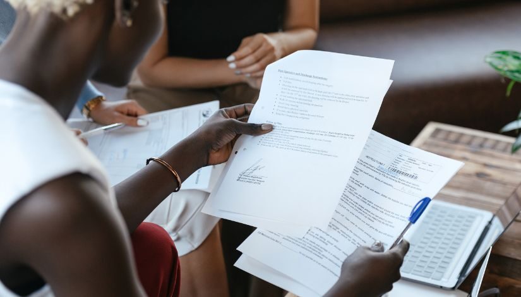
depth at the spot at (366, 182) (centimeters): 124.4
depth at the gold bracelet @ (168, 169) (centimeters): 128.1
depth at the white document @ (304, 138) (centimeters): 126.5
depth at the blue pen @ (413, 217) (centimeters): 117.4
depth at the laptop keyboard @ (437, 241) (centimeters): 146.3
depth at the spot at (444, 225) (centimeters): 149.6
